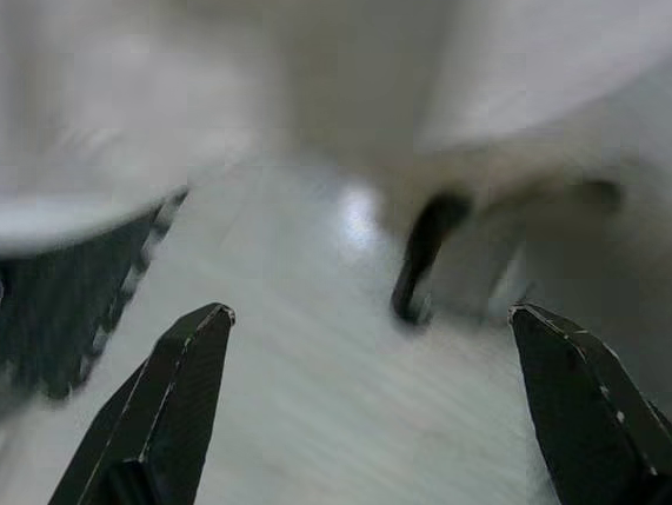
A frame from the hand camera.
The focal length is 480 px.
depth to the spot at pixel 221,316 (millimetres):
105
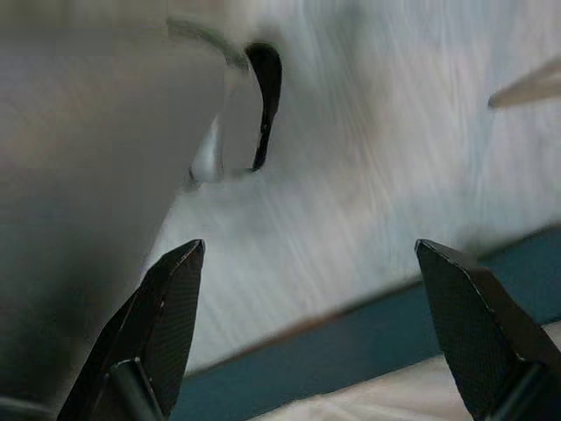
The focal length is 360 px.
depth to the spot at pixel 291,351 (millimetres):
633
